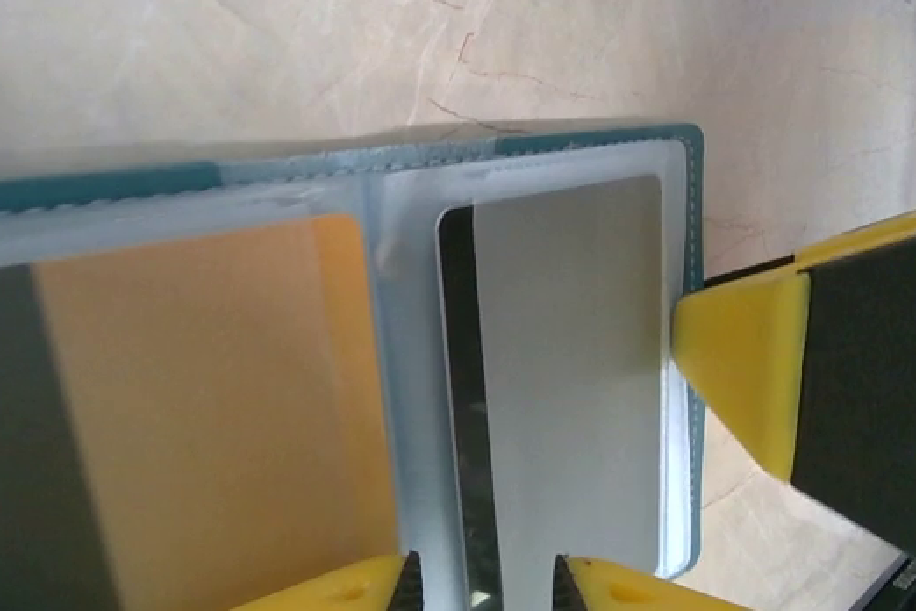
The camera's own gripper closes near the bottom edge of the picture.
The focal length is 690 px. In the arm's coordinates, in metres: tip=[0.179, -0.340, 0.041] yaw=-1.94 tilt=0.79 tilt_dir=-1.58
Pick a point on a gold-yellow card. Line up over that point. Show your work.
Gold-yellow card: pixel (214, 418)
Going straight down, the gripper lands at: (399, 539)
Offset right in the picture ≈ -0.028 m
Offset up in the picture ≈ 0.027 m
Picture right, in the arm's axes = (cos(yaw), sin(yaw)) = (cos(-1.94), sin(-1.94)) = (-0.361, -0.933)
Picture up, in the arm's axes = (-sin(yaw), cos(yaw)) = (0.933, -0.361)
Move = offset right · picture right + offset up · picture up = -0.028 · (-0.361, -0.933) + 0.027 · (0.933, -0.361) = (0.035, 0.016) m
Target = tip + move = (0.179, -0.340) + (0.035, 0.016) = (0.214, -0.324) m
Distance to move = √(0.035² + 0.016²) = 0.038 m
Lined up before the move (within 0.02 m)? 0.038 ≥ 0.02, so no
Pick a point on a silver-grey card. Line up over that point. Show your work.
Silver-grey card: pixel (572, 366)
Going straight down, the gripper lands at: (399, 539)
Offset right in the picture ≈ 0.040 m
Offset up in the picture ≈ 0.021 m
Picture right, in the arm's axes = (cos(yaw), sin(yaw)) = (cos(-1.94), sin(-1.94)) = (-0.361, -0.933)
Picture up, in the arm's axes = (-sin(yaw), cos(yaw)) = (0.933, -0.361)
Move = offset right · picture right + offset up · picture up = 0.040 · (-0.361, -0.933) + 0.021 · (0.933, -0.361) = (0.005, -0.045) m
Target = tip + move = (0.179, -0.340) + (0.005, -0.045) = (0.184, -0.385) m
Distance to move = √(0.005² + (-0.045)²) = 0.045 m
Lined up before the move (within 0.02 m)? 0.045 ≥ 0.02, so no
